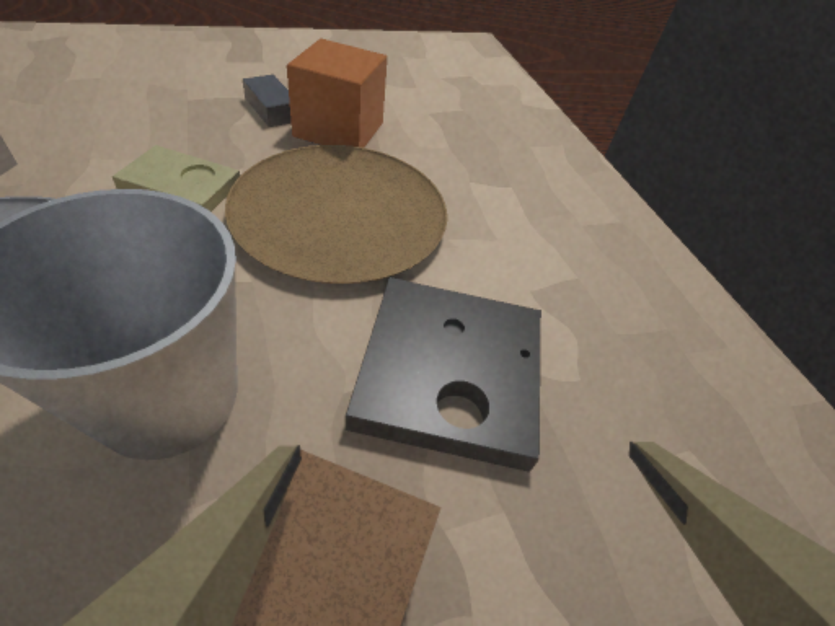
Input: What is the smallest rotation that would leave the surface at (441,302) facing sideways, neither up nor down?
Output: About 90°.
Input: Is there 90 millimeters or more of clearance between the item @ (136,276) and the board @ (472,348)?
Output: No.
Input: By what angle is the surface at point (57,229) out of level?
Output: About 81°.
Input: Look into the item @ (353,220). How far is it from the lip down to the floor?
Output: About 8 millimeters.
